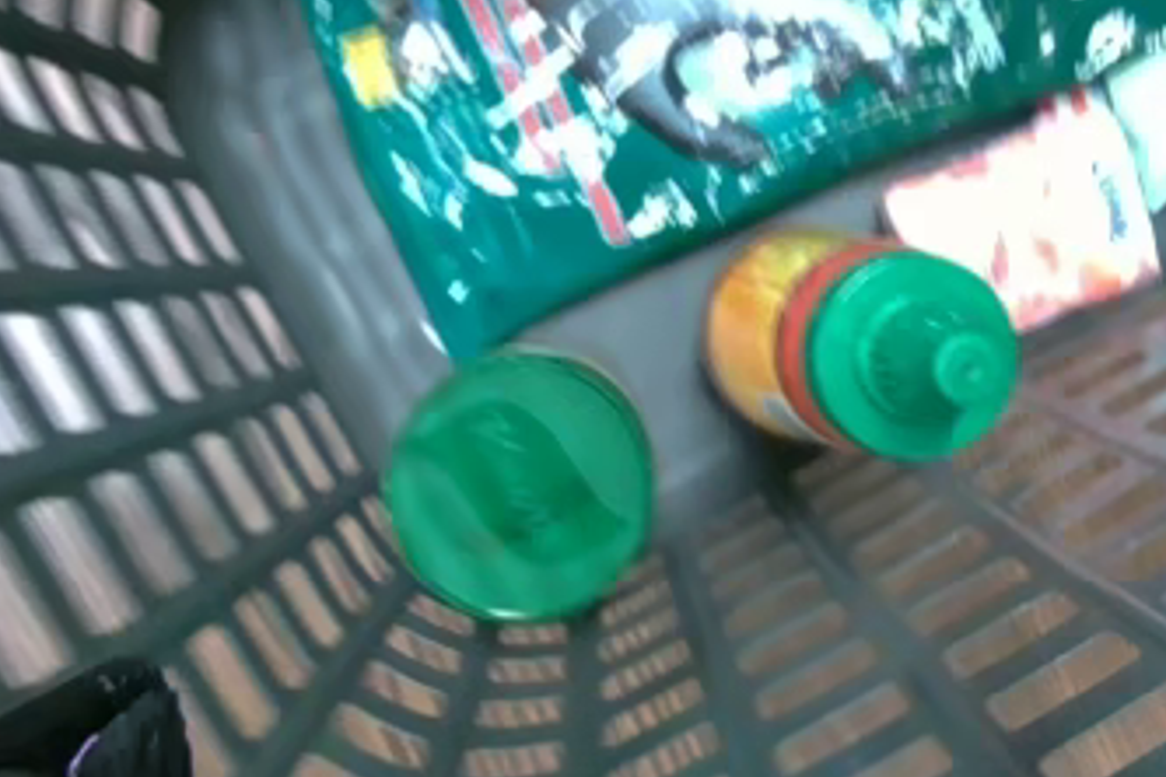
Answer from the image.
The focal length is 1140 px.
Query: Would a person facing the camera see the green lid near (523, 477) to the right of the bottle near (856, 330)?
Result: yes
Query: If the photo were cut vertically halfway between the green lid near (523, 477) and the bottle near (856, 330), would the green lid near (523, 477) be on the left or right piece?
Result: left
Query: Cropping slivers off the image's upper edge, which object is lost sooner, the green lid near (523, 477) or the bottle near (856, 330)?
Result: the bottle
